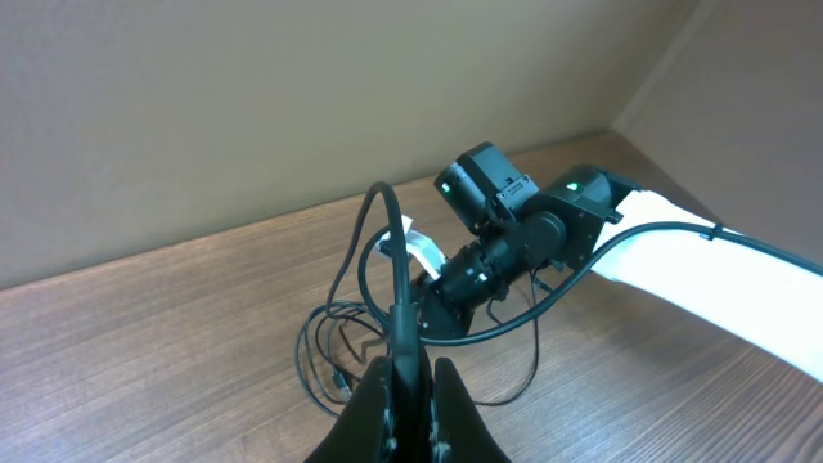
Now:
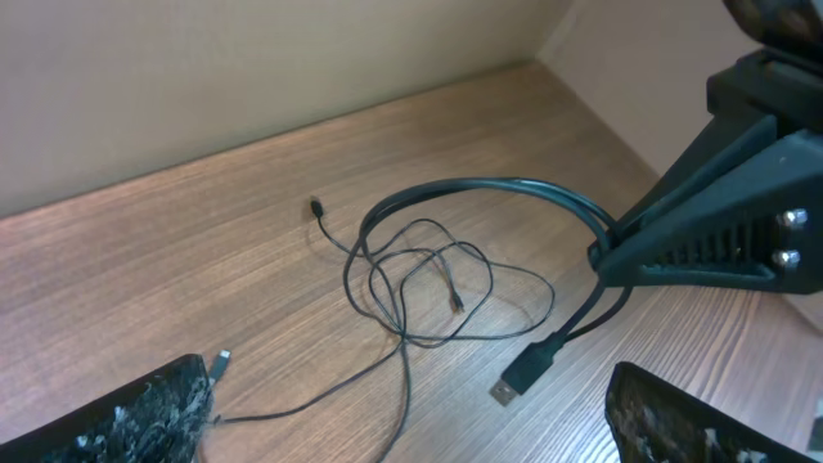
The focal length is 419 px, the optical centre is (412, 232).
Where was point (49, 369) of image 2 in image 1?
[197, 349]
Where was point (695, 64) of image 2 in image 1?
[772, 132]
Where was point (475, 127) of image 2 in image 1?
hidden
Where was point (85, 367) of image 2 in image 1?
[218, 351]
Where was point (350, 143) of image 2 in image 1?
[429, 199]
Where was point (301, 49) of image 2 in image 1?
[393, 125]
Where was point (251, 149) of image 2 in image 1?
[349, 201]
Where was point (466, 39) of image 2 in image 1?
[536, 113]
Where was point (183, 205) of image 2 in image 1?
[296, 241]
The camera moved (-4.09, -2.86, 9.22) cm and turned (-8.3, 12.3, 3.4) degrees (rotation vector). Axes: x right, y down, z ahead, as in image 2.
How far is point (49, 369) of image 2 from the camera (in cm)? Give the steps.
Same point in image 1: (197, 349)
Lens distortion: small
With the camera's turn undone = (197, 349) rotated by (8.3, -12.3, -3.4) degrees = (84, 314)
Disparity in y = 314 − 369 = -55 px
Pixels from centre = 314 − 232 = 82 px
Depth = (focal length × move down − pixels from centre × move ahead) ÷ disparity = (419 × (-2.86) − 82 × 9.22) ÷ (-55) = (-1198.34 − 756.04) ÷ (-55) = -1954.38 ÷ (-55) = 35.5 cm
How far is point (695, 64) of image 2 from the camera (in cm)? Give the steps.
Same point in image 1: (772, 132)
Lens distortion: small
With the camera's turn undone = (772, 132) rotated by (8.3, -12.3, -3.4) degrees = (643, 67)
Disparity in x = 643 − 695 = -52 px
Pixels from centre = 643 − 412 = 231 px
Depth = (focal length × move right − pixels from centre × move ahead) ÷ disparity = (419 × (-4.09) − 231 × 9.22) ÷ (-52) = (-1713.71 − 2129.82) ÷ (-52) = -3843.53 ÷ (-52) = 73.9 cm
